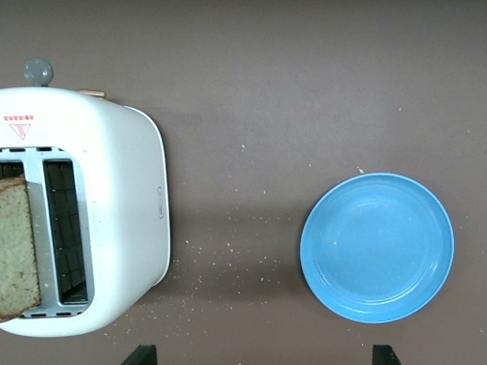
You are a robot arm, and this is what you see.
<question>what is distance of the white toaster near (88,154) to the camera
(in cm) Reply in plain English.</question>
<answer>From where the picture was taken, the white toaster near (88,154) is about 30.2 cm away.</answer>
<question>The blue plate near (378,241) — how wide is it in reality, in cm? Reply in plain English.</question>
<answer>From the image, the width of the blue plate near (378,241) is estimated at 19.9 cm.</answer>
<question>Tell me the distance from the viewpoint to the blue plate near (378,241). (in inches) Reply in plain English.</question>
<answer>The distance between the lens and the blue plate near (378,241) is 19.0 in.</answer>
